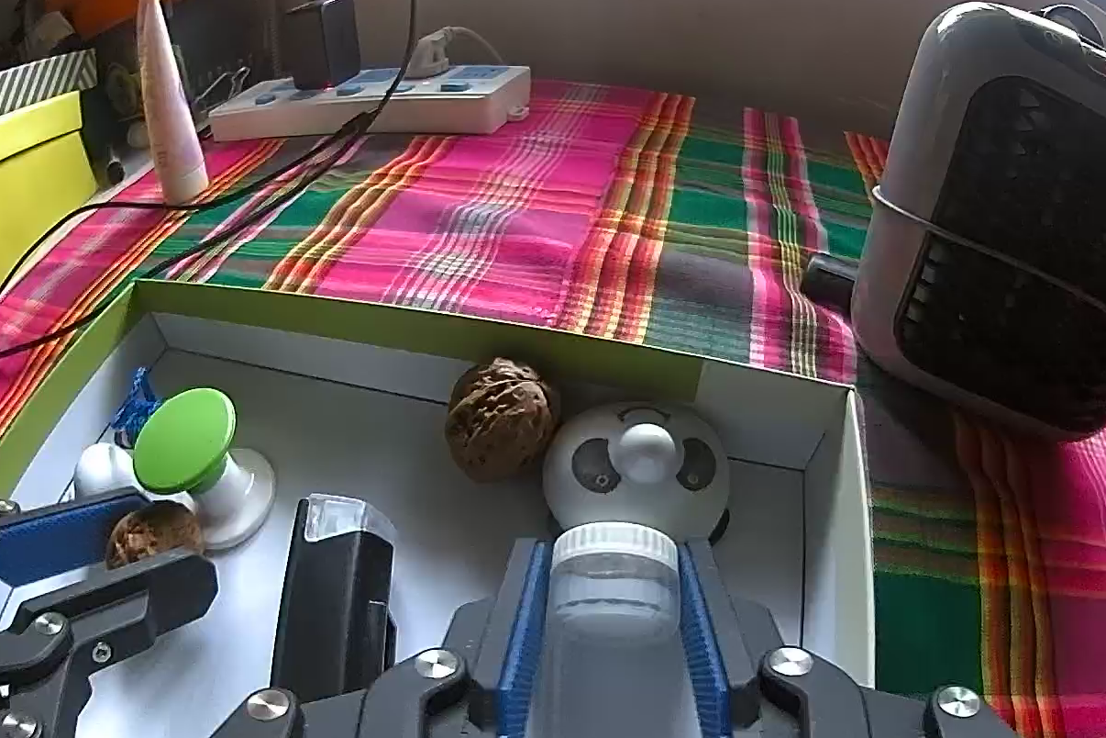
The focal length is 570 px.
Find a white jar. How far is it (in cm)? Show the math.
Position in the image: (612, 583)
Edge pixels: (614, 522), (614, 642)
Span in pixels = 642 - 522 = 120 px
True span ≈ 2.4 cm
Distance from the camera = focal length · true span / span in pixels = 570 · 2.4 / 120 = 11.4 cm
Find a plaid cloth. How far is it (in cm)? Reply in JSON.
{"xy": [663, 206], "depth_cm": 25.0}
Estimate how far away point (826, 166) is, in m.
0.305
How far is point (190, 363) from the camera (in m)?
0.169
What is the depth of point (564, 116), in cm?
32.8
